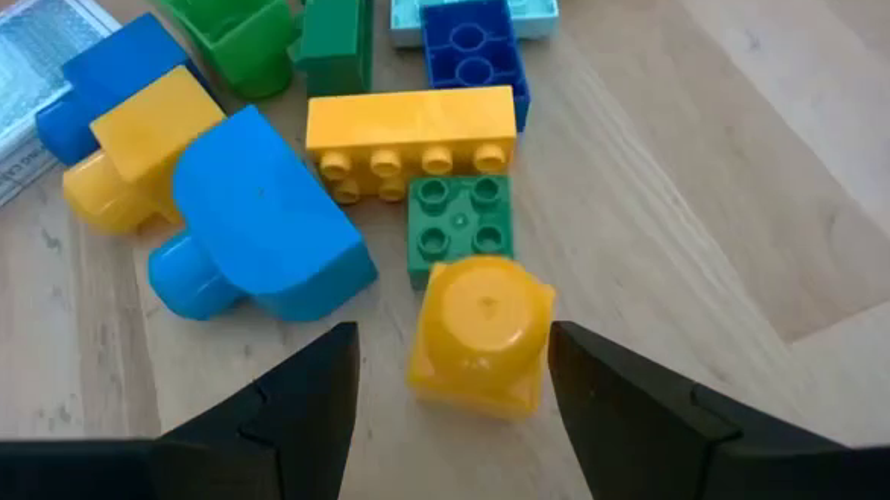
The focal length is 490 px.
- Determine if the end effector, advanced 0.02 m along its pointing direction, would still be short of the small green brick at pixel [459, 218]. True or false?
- true
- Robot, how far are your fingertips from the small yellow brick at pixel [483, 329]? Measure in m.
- about 0.011 m
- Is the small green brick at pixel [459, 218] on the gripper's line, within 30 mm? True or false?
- true
